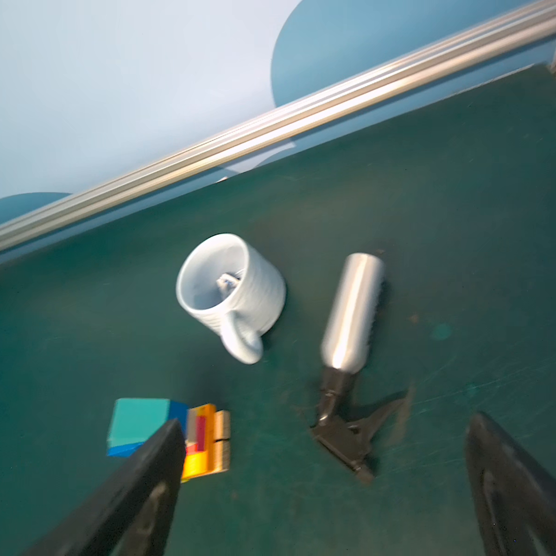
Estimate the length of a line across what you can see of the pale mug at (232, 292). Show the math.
True size ≈ 12.3 cm
Endpoints: (189, 255), (271, 326)
Size in the image = √((271 - 189)² + (326 - 255)²) = 108 px
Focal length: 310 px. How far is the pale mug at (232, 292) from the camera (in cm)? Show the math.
Distance = focal length × true size / size in the image = 310 × 12.3 / 108 = 35.3 cm
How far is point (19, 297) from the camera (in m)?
0.602
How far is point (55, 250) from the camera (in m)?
0.638
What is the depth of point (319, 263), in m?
0.400
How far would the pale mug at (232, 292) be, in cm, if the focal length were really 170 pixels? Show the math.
Distance = focal length × true size / size in the image = 170 × 12.3 / 108 = 19.4 cm
